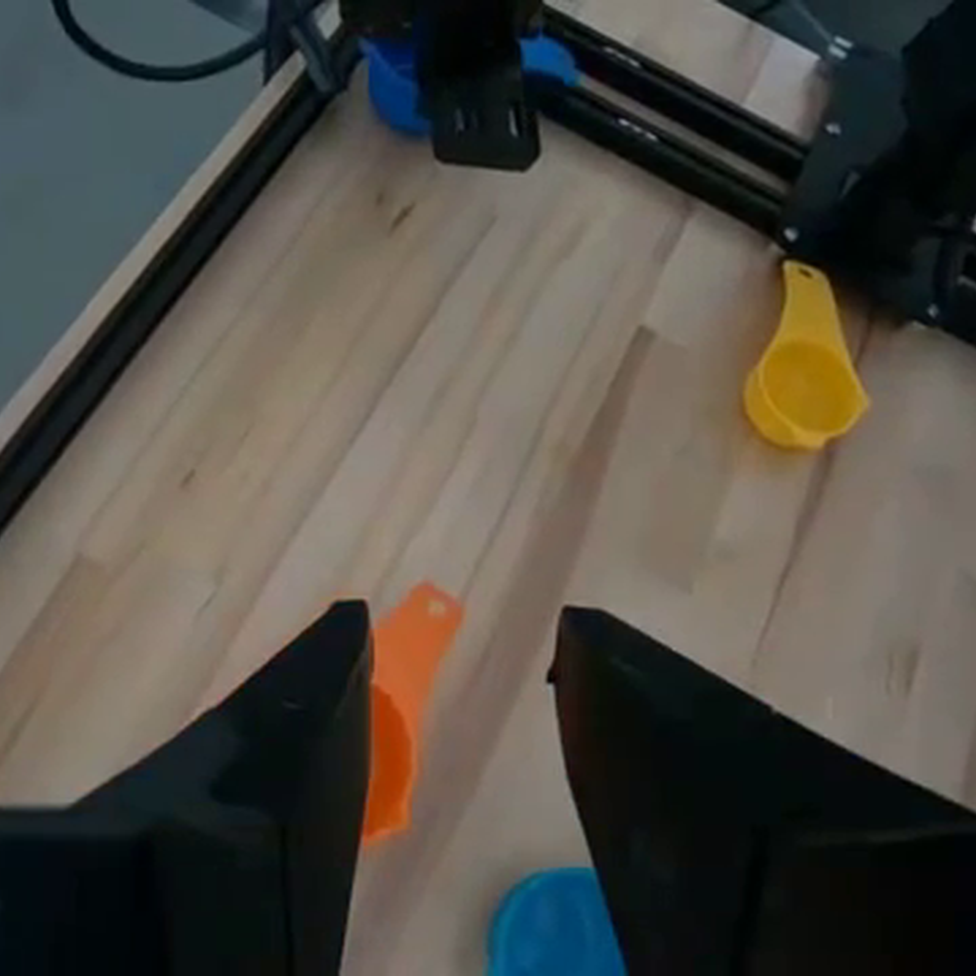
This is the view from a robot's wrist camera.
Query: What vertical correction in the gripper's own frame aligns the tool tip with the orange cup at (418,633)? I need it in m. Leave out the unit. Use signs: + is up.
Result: -0.152
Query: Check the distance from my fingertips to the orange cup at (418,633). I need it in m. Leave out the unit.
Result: 0.320
